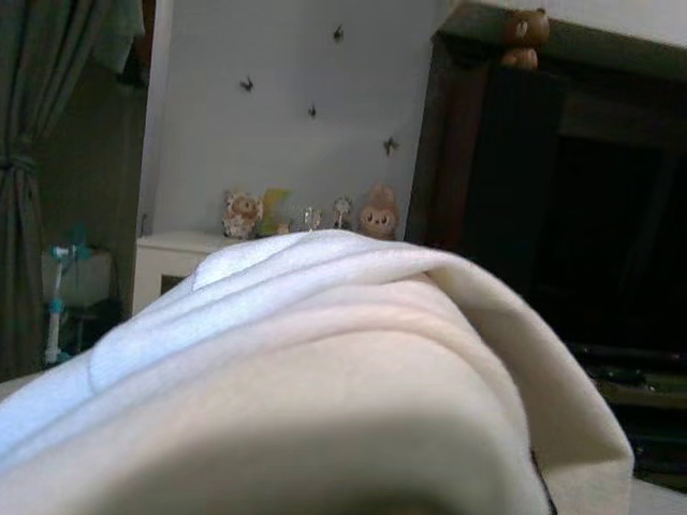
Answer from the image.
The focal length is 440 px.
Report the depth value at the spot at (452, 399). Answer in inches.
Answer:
About 2.4 in.
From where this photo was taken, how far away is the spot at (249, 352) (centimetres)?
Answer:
6.6 cm from the camera.
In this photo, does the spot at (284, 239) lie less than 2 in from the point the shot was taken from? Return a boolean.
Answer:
False
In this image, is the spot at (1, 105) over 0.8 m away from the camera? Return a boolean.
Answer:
True
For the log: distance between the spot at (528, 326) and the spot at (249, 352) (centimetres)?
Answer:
Approximately 5.3 cm.
